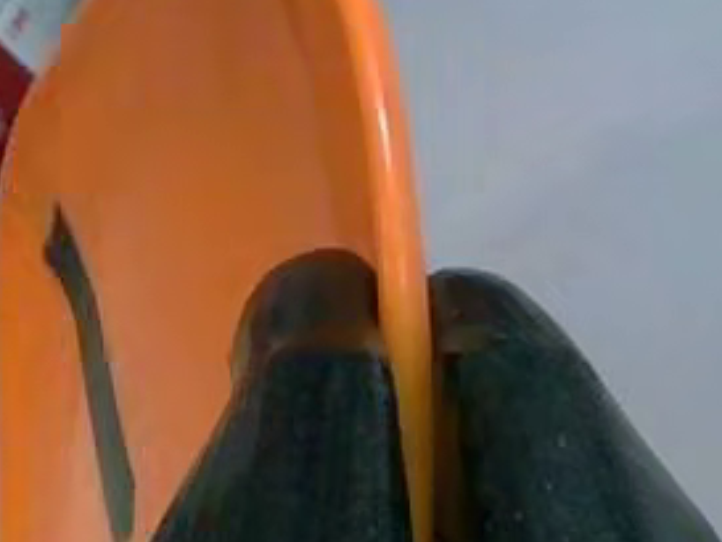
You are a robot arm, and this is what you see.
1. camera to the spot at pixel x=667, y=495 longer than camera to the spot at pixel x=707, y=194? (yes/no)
No.
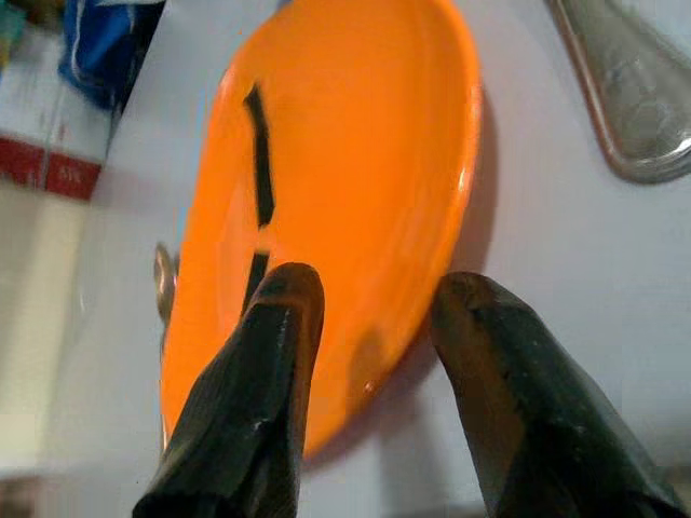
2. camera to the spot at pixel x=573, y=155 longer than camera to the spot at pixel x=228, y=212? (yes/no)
No.
